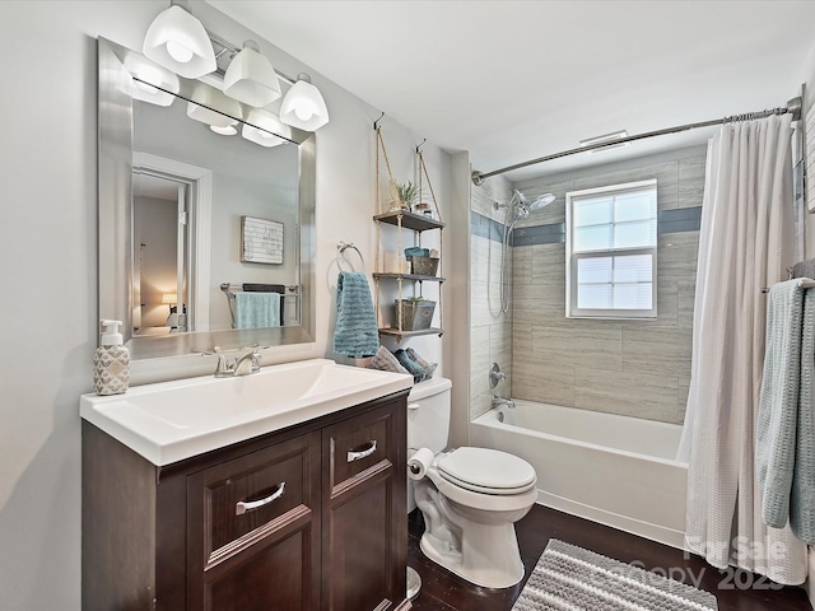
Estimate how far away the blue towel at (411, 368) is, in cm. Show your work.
Opposite edges: (399, 349), (425, 380)
True span ≈ 21.5 cm
Span in pixels = √((425 - 399)² + (380 - 349)²) = 40 px
Focal length ≈ 380 px
Depth = focal length · true span / span in pixels = 380 · 21.5 / 40 = 204.2 cm
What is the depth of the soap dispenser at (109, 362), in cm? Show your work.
Opposite edges: (112, 319), (112, 395)
True span ≈ 20.6 cm
Span in pixels = 395 - 319 = 76 px
Depth = focal length · true span / span in pixels = 380 · 20.6 / 76 = 103.0 cm
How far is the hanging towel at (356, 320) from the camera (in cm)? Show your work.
Opposite edges: (356, 272), (356, 358)
True span ≈ 39.1 cm
Span in pixels = 358 - 272 = 86 px
Depth = focal length · true span / span in pixels = 380 · 39.1 / 86 = 172.8 cm
